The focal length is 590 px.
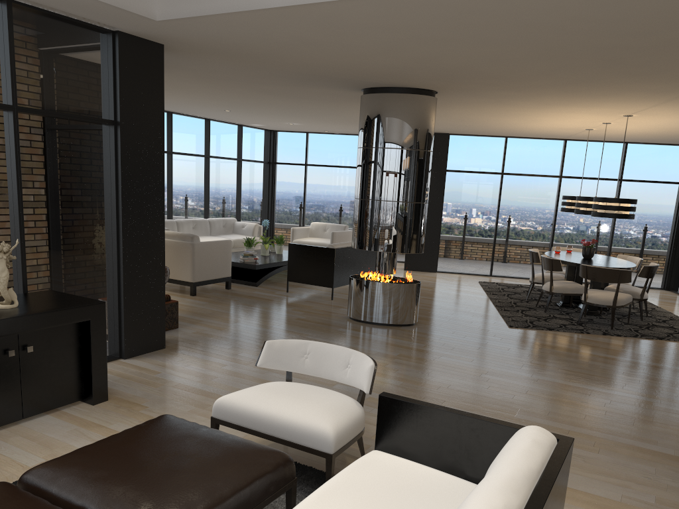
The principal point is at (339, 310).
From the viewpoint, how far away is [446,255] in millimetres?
11930

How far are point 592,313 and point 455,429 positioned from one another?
6.76 metres

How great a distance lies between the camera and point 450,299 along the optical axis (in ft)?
29.9

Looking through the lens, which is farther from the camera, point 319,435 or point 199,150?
point 199,150

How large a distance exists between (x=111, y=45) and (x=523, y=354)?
4807 mm

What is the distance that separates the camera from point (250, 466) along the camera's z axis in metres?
2.47

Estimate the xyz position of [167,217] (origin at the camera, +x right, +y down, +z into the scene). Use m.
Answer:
(-3.18, -1.73, 10.81)

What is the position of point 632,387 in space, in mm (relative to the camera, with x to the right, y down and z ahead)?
(2650, 696, 5299)

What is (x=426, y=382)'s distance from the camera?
511 cm

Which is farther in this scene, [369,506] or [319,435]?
[319,435]

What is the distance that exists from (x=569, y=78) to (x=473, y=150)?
19.9ft

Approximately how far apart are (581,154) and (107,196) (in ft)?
30.5

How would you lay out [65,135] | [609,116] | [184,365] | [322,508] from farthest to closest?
[609,116]
[184,365]
[65,135]
[322,508]

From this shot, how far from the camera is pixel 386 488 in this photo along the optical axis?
2.24m

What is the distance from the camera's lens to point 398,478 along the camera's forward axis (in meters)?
2.34

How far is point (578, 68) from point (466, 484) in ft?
13.7

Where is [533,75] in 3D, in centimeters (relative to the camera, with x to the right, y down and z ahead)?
(181, -219, 547)

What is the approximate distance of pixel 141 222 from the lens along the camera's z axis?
16.9 feet

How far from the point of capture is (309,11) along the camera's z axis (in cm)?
384

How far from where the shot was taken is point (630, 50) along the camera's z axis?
433 centimetres

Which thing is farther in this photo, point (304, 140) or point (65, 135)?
point (304, 140)

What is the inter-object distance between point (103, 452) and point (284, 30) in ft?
10.9

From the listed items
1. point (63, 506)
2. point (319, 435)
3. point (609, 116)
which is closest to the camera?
point (63, 506)
